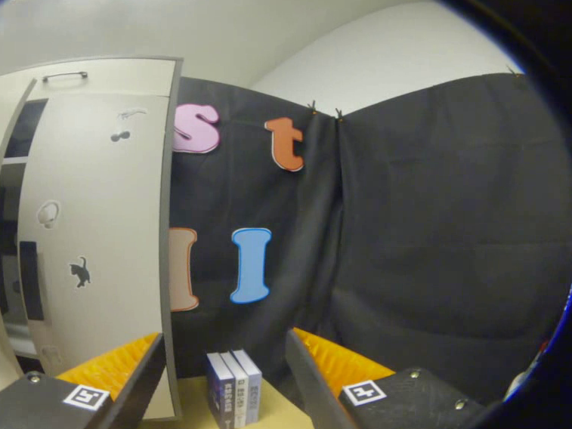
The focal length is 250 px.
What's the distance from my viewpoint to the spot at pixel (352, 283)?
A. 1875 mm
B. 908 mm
B.
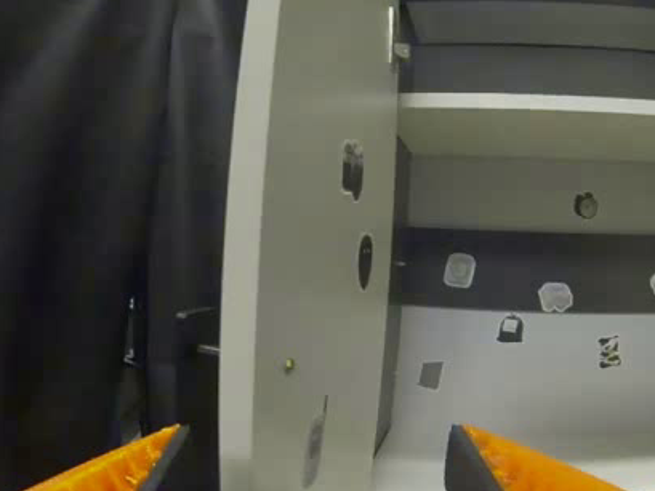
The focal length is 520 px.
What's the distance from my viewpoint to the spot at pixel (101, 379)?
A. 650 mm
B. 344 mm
A.
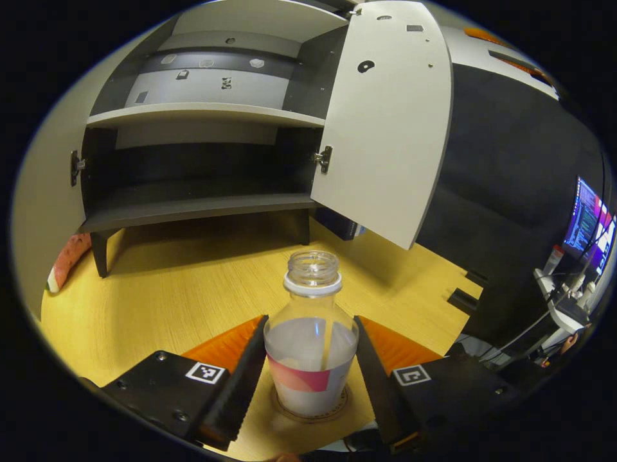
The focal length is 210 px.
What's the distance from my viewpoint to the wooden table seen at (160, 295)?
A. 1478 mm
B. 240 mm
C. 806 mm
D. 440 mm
B.
